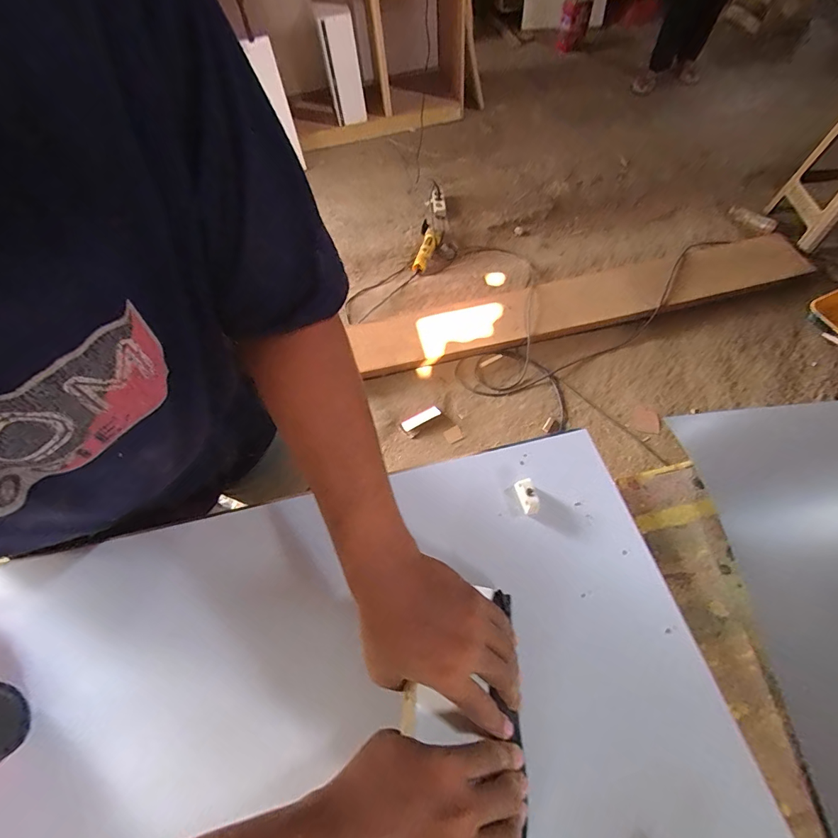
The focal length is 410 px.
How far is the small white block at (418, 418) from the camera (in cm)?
152.2
